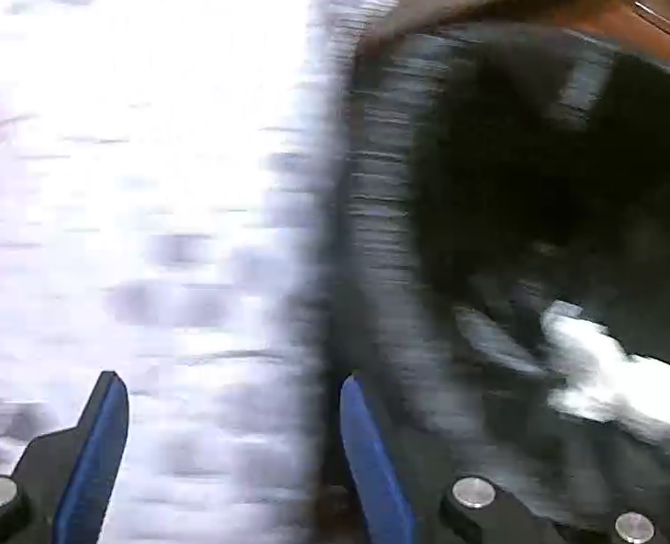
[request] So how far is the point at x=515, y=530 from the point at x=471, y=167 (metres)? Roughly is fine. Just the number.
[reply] 0.27
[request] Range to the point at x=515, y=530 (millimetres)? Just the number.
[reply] 73
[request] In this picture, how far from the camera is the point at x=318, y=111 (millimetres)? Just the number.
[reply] 328
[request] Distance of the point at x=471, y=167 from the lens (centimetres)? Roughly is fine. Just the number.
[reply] 32
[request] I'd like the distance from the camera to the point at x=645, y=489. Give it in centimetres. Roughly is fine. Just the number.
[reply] 30
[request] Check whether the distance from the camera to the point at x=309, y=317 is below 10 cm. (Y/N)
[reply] N
